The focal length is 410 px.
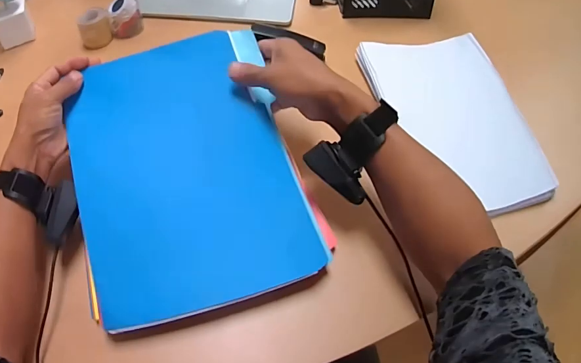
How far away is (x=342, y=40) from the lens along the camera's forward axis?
2.044 feet

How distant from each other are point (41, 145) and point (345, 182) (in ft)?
1.039

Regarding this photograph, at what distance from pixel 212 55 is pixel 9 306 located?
345 mm

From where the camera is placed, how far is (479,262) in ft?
1.015

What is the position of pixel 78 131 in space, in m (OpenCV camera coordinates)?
(-0.232, -0.051, 0.399)

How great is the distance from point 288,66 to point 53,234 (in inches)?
11.64

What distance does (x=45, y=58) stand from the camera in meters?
0.571

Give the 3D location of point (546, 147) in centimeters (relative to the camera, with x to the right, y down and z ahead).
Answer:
(69.1, -4.6, 91.4)

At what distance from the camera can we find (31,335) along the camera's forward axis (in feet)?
1.011

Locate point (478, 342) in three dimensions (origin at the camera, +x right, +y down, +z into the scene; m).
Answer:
(0.140, 0.118, 0.251)

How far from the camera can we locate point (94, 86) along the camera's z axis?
16.12 inches

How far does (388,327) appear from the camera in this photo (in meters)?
0.390

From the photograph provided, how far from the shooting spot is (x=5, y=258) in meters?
0.296

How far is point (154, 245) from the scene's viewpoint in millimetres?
383

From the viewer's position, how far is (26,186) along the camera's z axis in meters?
0.343
